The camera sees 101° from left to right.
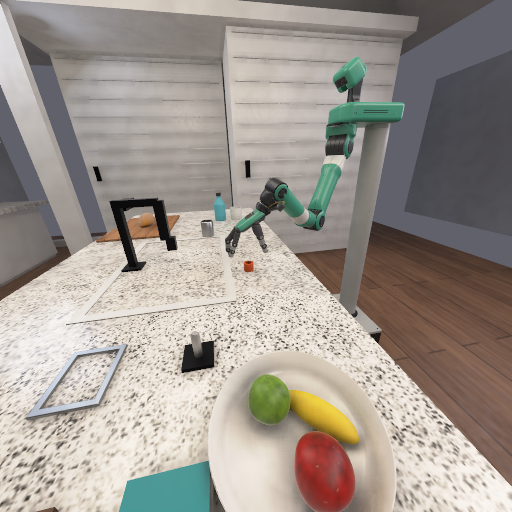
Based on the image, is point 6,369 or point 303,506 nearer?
point 303,506

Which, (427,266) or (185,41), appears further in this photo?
(427,266)

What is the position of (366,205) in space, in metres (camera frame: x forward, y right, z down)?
(1.221, 0.643, -0.294)

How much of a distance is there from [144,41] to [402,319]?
399.0cm

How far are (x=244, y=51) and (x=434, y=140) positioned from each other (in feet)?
16.937

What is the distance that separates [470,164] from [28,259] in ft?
26.628

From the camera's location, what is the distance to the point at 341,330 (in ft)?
1.831

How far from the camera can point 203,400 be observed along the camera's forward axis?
1.320ft

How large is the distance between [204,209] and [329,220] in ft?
6.661

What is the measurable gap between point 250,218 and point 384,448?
0.681 m

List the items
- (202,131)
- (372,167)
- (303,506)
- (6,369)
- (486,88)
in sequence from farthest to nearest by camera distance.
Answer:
(486,88) > (202,131) > (372,167) > (6,369) > (303,506)

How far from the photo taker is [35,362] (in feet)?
1.626

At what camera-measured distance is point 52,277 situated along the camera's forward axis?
89.4 cm

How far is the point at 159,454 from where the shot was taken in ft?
1.078

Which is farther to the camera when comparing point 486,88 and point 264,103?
point 486,88

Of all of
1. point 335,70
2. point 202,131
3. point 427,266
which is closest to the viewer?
point 335,70

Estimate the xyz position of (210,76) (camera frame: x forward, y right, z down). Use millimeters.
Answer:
(2874, -623, -2460)

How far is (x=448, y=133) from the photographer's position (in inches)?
183.41

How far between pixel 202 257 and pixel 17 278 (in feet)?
11.846

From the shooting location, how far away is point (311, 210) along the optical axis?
1.075m

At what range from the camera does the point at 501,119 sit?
3.795m

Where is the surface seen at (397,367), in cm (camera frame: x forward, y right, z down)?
(45.3, 30.6, 24.1)

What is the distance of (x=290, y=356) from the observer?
0.432 meters
